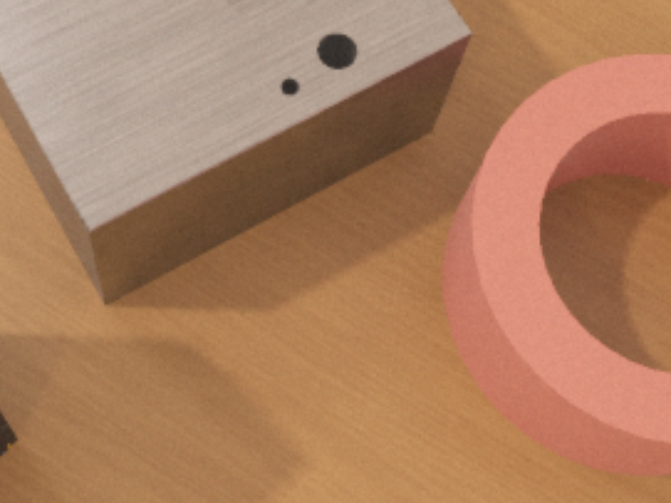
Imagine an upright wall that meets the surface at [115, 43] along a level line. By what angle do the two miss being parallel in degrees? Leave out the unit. 90
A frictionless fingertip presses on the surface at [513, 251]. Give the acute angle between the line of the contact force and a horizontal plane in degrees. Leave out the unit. 90
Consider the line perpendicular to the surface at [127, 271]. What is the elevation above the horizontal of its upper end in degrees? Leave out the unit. 0
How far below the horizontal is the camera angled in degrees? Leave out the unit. 71
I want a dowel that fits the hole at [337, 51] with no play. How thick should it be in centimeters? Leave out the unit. 1.1
